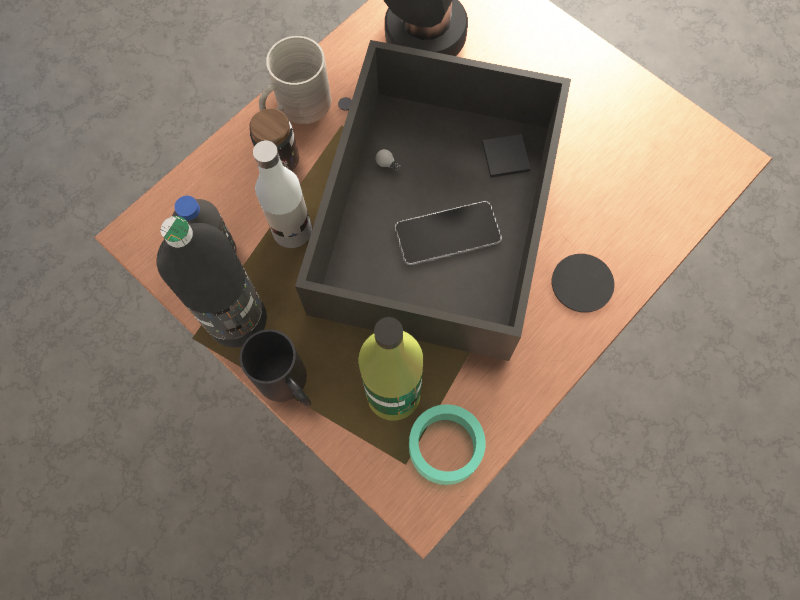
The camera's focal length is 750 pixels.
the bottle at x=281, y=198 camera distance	39.2 in
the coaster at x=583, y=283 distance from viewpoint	43.7 in
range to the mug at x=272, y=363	42.2 in
